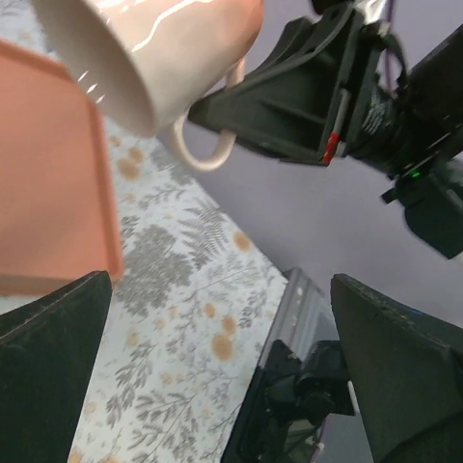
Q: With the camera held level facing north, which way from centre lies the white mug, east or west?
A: west
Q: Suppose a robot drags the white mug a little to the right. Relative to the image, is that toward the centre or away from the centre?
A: toward the centre
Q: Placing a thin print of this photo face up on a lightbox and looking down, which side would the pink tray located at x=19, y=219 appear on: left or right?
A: left
